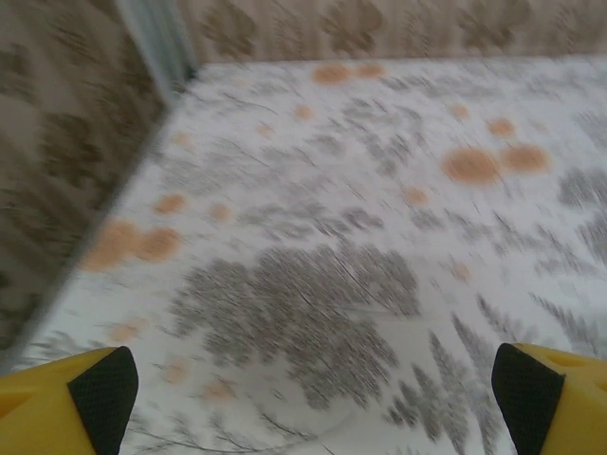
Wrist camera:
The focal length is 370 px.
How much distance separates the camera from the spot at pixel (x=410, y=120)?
~12.6 in

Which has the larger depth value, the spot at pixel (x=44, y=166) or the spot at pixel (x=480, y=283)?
the spot at pixel (x=44, y=166)

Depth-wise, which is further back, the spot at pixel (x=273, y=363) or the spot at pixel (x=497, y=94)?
the spot at pixel (x=497, y=94)

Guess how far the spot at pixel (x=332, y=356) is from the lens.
~8.1 in

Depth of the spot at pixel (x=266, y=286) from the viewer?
~9.4 in

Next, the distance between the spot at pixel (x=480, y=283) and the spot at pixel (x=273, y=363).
~5.2 in

